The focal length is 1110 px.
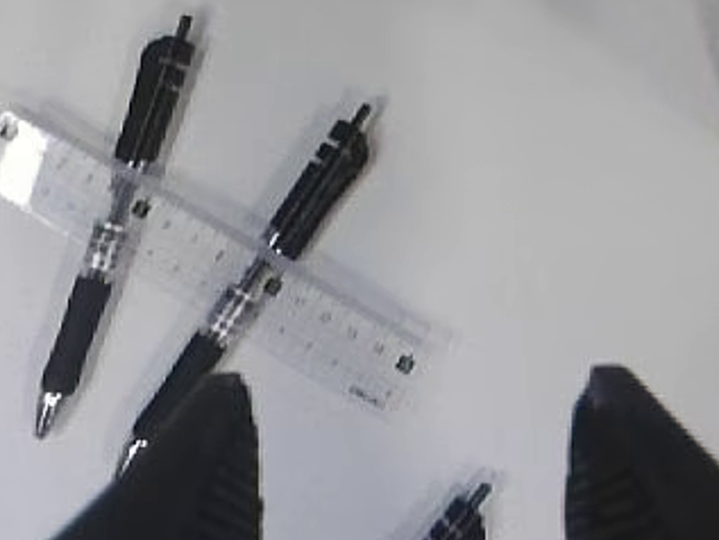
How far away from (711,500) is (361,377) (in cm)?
27.4

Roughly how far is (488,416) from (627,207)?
8.3cm

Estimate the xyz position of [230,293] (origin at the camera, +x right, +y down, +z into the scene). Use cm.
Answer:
(-4.2, 0.8, 36.7)

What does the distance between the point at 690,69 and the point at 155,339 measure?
0.201 m

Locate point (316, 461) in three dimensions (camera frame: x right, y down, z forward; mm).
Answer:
(-14, 63, 375)

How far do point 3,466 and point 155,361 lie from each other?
5.9 centimetres

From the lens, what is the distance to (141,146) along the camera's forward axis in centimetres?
36.9

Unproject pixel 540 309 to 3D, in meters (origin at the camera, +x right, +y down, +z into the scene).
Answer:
(0.060, 0.013, 0.370)

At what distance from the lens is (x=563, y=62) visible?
370 mm

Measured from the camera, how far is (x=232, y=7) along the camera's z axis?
1.233 feet

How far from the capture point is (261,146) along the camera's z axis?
375 mm

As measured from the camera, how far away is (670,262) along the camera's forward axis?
0.368 meters

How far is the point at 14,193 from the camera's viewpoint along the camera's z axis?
379mm

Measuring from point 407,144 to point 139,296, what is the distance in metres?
0.103

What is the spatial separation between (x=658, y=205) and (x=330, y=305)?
4.51 inches

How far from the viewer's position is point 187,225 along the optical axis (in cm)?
37.1

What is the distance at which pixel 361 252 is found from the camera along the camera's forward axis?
374 mm

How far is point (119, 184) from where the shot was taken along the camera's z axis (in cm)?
37.1
